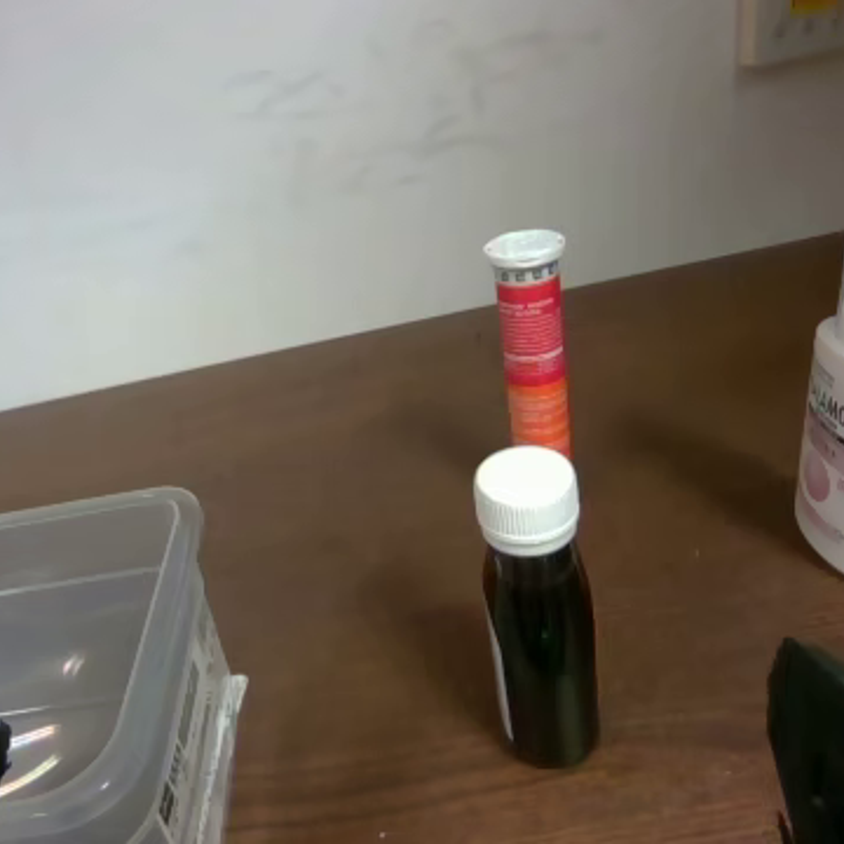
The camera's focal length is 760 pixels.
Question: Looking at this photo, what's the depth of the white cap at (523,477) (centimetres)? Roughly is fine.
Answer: 22 cm

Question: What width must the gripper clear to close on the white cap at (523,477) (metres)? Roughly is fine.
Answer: 0.03 m

